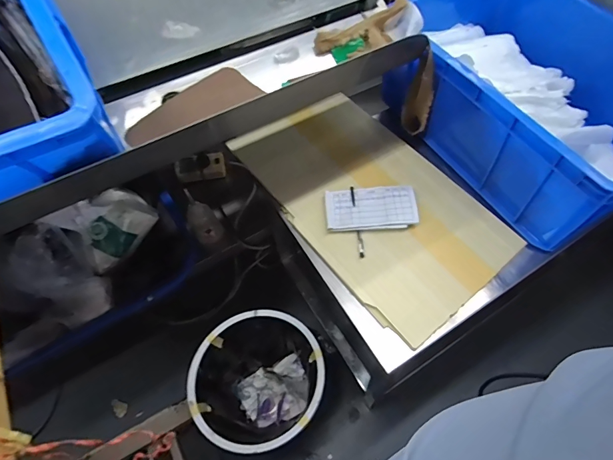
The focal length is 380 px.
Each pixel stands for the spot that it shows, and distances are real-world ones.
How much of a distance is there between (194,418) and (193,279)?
445 mm

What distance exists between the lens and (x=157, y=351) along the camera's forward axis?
1.11 m

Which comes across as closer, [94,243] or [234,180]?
[94,243]

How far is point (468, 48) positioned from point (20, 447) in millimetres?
878

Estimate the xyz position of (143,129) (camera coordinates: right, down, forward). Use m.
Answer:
(-0.234, -0.146, 0.586)

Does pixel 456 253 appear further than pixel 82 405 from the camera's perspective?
No

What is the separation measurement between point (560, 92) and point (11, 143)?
0.79 meters

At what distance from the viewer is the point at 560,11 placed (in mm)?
785

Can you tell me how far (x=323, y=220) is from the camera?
681mm

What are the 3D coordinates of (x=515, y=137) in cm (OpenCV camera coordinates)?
(33.0, -14.6, 57.1)

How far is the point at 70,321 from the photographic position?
0.71m

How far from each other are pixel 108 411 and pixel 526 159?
43.70 inches

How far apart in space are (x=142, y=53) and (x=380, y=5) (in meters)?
0.41

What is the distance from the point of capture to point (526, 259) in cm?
65.0

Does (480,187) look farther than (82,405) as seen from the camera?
No

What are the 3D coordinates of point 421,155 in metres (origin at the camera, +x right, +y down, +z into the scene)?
(0.234, -0.150, 0.752)

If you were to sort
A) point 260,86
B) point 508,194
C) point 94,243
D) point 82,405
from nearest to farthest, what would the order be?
point 260,86 → point 508,194 → point 94,243 → point 82,405

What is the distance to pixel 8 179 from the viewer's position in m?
0.46

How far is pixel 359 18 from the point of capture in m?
0.65

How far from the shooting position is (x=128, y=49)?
1.989ft

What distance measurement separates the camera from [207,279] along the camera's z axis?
1138 millimetres

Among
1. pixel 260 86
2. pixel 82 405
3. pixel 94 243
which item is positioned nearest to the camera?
pixel 260 86

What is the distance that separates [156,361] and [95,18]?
2.769 feet
